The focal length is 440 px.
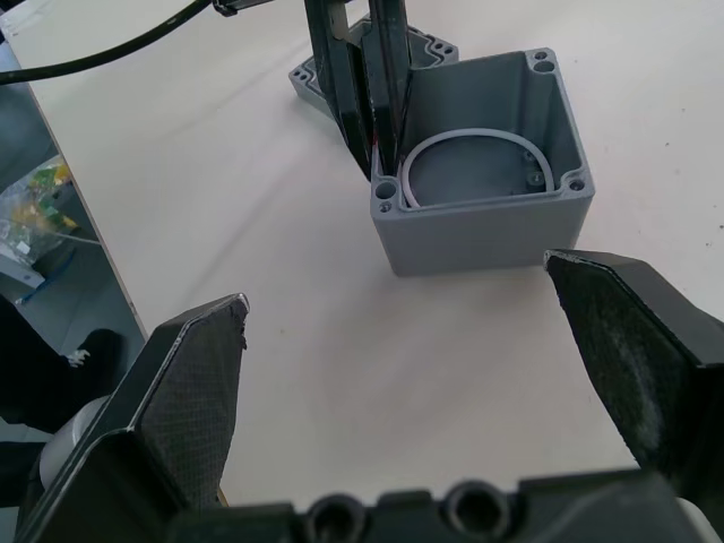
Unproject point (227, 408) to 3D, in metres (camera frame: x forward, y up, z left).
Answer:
(0.087, -0.027, 0.027)

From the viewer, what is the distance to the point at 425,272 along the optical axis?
0.593 ft

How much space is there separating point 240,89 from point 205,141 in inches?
1.83

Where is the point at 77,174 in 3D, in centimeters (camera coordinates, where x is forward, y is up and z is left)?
(27.4, 6.0, 18.0)

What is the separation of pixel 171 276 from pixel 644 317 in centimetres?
20.8

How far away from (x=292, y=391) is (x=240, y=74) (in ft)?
0.726

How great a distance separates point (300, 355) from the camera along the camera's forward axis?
0.183m

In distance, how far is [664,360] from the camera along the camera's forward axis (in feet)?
0.206

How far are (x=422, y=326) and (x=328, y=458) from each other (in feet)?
0.201

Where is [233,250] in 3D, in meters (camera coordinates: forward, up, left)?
(0.221, 0.010, 0.065)

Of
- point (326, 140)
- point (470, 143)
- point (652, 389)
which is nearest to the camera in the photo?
point (652, 389)

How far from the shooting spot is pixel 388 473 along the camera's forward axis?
15.5 cm

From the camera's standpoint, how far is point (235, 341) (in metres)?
0.096

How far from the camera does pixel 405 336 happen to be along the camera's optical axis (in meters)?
0.177

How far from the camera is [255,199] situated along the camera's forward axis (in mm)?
235

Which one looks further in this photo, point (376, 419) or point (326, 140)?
point (326, 140)

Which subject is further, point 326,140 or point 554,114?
point 326,140

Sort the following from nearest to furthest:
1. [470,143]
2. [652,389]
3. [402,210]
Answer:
[652,389], [402,210], [470,143]

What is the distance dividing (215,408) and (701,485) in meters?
0.077

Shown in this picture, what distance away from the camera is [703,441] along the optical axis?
60 millimetres

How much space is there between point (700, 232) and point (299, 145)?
19.5cm

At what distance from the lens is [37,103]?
0.320 m

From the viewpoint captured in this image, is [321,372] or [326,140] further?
[326,140]
